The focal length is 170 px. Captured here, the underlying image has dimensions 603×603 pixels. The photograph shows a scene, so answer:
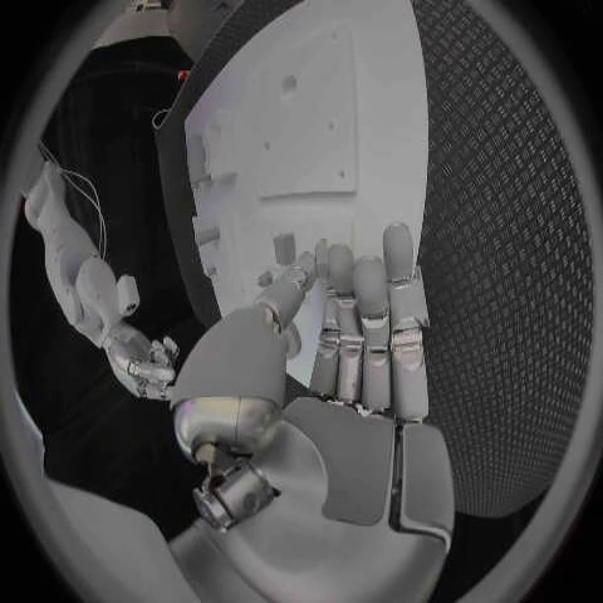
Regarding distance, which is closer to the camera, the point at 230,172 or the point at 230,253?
the point at 230,172

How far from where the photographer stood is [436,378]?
0.432 ft

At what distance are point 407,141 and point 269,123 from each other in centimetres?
12.3

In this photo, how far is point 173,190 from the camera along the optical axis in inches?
14.14

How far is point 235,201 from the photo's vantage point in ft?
0.670

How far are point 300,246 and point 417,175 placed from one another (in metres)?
0.112

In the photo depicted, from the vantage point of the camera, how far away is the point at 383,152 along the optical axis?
9.5 cm

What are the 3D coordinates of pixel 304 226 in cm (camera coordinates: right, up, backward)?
(0.0, 5.5, -15.4)

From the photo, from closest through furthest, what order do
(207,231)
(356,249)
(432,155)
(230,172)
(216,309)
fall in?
(432,155) → (356,249) → (230,172) → (207,231) → (216,309)

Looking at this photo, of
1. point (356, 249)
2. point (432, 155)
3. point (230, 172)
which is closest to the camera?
point (432, 155)

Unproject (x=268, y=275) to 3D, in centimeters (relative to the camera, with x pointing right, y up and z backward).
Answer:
(-4.5, 2.5, -20.8)

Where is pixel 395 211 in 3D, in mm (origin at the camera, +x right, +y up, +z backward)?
(66, 52, -108)

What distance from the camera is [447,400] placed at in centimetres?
12.8

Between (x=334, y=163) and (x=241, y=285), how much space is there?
0.209m

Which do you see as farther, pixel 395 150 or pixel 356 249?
pixel 356 249

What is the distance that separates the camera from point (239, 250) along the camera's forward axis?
238mm

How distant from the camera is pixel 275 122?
124mm

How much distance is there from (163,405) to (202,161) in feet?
3.252

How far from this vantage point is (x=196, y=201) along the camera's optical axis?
27.9 centimetres

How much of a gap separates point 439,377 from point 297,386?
0.764 ft

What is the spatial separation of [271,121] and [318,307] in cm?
16.0

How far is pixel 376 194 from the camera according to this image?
0.111 m
